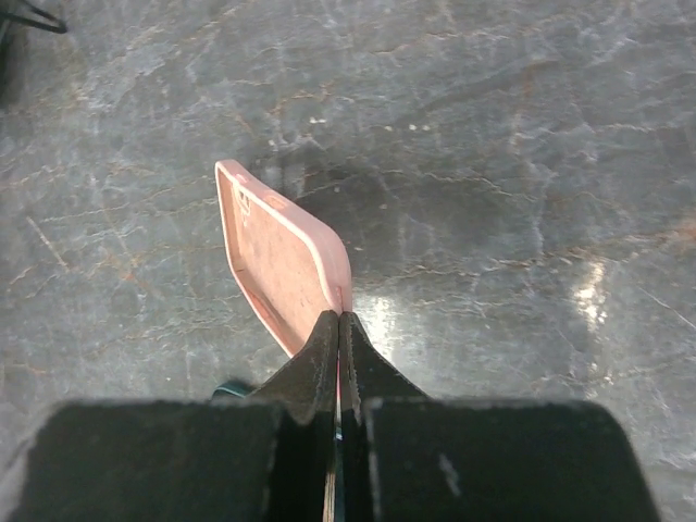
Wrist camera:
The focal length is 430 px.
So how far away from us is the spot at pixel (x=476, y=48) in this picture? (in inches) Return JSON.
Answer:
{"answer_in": 8.1}
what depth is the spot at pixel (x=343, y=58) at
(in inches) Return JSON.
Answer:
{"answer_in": 9.3}
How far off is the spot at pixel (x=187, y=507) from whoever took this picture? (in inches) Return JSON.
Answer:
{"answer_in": 1.2}
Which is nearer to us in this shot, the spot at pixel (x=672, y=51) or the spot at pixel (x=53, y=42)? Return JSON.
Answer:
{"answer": "spot at pixel (x=672, y=51)"}
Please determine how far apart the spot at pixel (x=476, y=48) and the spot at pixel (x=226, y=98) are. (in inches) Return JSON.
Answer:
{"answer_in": 6.1}
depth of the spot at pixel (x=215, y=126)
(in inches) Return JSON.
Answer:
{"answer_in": 11.0}
